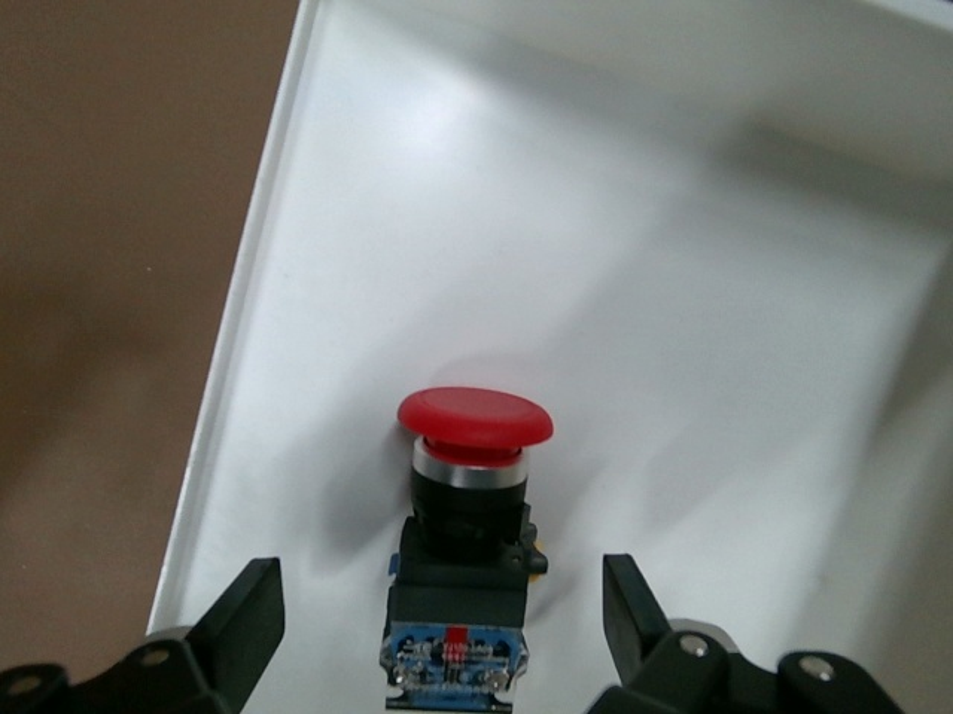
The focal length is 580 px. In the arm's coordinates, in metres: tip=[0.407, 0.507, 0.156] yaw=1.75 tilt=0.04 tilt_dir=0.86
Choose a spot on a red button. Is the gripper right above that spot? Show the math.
Red button: at (481, 427)
Spot straight below the gripper: (443, 546)
Error right in the picture ~ 0.012 m
Error up in the picture ~ 0.034 m
Picture right, in the arm's axes = (cos(yaw), sin(yaw)) = (cos(1.75), sin(1.75)) = (-0.178, 0.984)
Picture up, in the arm's axes = (-sin(yaw), cos(yaw)) = (-0.984, -0.178)
Move = error right * picture right + error up * picture up = 0.012 * (-0.178, 0.984) + 0.034 * (-0.984, -0.178) = (-0.036, 0.006) m
New position = tip + move = (0.407, 0.507) + (-0.036, 0.006) = (0.371, 0.513) m
Distance to move = sqrt((-0.036)**2 + 0.006**2) = 0.036 m
Lined up (within 0.02 m)? 0.036 >= 0.02, so no
